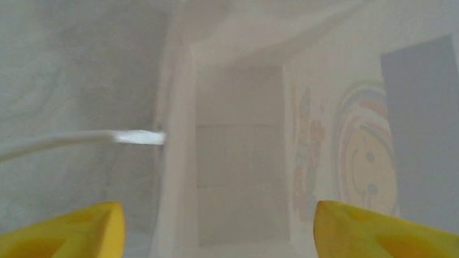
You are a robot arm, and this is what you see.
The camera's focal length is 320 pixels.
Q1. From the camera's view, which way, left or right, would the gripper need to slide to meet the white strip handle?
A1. left

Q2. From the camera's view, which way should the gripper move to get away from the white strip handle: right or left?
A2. right

